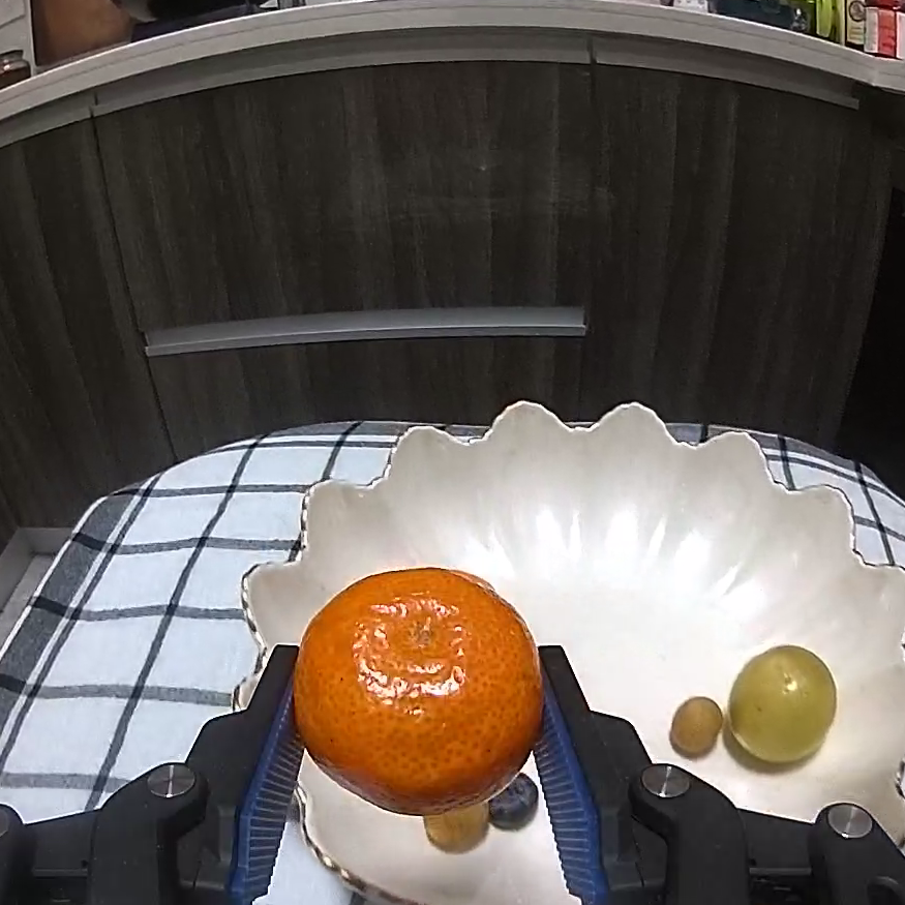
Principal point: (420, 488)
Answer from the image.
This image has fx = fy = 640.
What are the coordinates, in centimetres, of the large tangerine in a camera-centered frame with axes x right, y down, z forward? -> [0.0, 2.8, 9.2]
